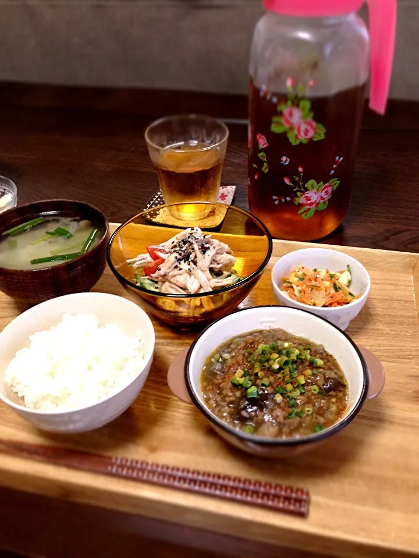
- the glass of iced tea @ [187, 160] vs the mapo eggplant dish @ [274, 385] depth delta: 21cm
- closer: the point at [402, 237] or the white rice bowl @ [74, 364]: The white rice bowl @ [74, 364]
- depth at the point at [188, 246]: 63cm
- the shredded carrot @ [318, 288] distance from viewpoint: 62cm
- range to the point at [211, 186]: 77cm
- the point at [365, 63] depth estimate: 61cm
